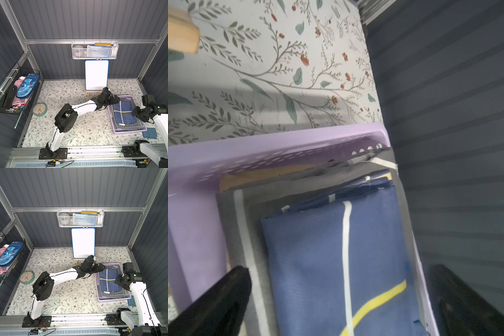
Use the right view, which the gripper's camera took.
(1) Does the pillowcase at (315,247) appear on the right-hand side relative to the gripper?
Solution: No
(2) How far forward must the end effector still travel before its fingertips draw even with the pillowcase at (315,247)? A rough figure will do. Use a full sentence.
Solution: Moving straight along its axis, the tool tip reaches the level of the pillowcase at (315,247) after 4 cm.
